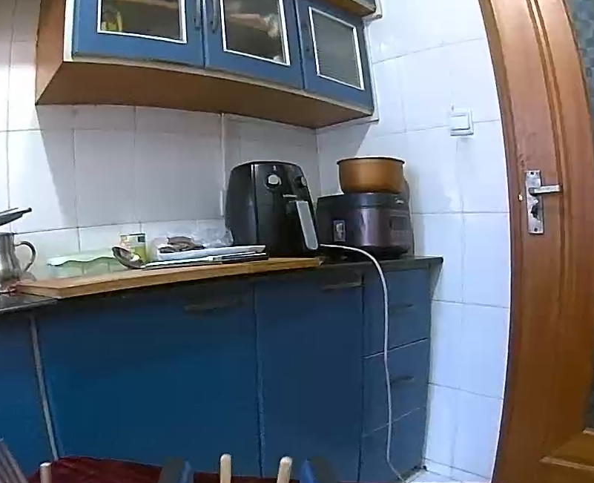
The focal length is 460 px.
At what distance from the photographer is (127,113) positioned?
1.300 m

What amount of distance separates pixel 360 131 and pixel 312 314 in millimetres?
893

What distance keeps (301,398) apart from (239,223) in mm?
524

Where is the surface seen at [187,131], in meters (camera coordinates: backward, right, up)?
(-1.444, -0.346, 0.372)

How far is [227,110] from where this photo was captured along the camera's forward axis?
59.37 inches

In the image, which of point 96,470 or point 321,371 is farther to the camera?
point 321,371

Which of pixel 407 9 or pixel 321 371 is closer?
pixel 321 371

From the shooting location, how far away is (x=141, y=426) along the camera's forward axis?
765 millimetres

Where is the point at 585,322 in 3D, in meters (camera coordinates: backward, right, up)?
(-1.077, 0.812, -0.170)

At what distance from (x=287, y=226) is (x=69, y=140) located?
0.673m

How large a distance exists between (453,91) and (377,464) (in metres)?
1.250

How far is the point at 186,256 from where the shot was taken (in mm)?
1037

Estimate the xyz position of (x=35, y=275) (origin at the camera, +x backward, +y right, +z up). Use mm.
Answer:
(-1082, -697, -62)

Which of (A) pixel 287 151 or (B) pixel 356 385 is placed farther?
(A) pixel 287 151

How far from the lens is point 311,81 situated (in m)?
1.412

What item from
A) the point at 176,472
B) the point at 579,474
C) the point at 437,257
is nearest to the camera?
the point at 176,472

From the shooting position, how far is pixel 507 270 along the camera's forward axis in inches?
52.13

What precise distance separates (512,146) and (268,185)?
2.392 ft

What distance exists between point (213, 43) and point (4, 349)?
36.83 inches

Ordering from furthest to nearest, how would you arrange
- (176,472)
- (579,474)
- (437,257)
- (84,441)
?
(437,257) > (579,474) > (84,441) > (176,472)

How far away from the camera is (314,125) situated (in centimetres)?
179.3

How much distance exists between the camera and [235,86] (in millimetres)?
1271

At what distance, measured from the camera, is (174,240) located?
1143mm
